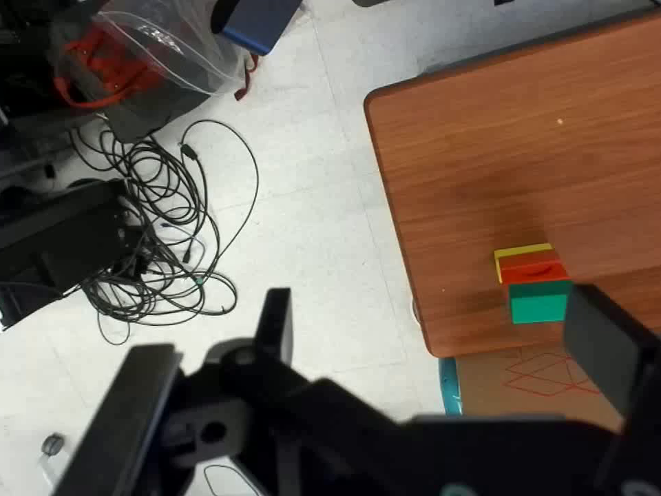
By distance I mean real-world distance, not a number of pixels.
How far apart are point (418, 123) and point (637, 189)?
0.814 ft

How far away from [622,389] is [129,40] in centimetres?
124.0

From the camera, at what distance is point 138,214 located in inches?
63.25

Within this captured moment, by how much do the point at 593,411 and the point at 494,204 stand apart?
0.840ft

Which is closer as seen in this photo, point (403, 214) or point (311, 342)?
point (403, 214)

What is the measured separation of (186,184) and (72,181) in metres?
0.40

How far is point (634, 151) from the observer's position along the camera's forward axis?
1.718ft

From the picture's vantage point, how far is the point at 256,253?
160.1 centimetres

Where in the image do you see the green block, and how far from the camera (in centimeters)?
(539, 302), 49.5 centimeters

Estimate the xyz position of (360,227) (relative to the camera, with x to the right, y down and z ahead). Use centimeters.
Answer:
(9.0, -6.1, 150.4)

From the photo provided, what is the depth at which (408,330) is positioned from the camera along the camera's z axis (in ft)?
5.31

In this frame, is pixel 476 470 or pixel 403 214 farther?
pixel 403 214

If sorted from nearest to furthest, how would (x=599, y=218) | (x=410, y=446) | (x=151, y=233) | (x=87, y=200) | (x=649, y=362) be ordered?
(x=410, y=446), (x=649, y=362), (x=599, y=218), (x=87, y=200), (x=151, y=233)

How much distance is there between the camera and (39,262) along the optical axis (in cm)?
124.7

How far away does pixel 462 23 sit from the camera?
1.23 m

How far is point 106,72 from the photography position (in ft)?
3.86

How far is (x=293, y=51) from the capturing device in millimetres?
1323

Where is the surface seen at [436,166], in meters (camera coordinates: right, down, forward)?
(0.120, -0.093, 0.571)
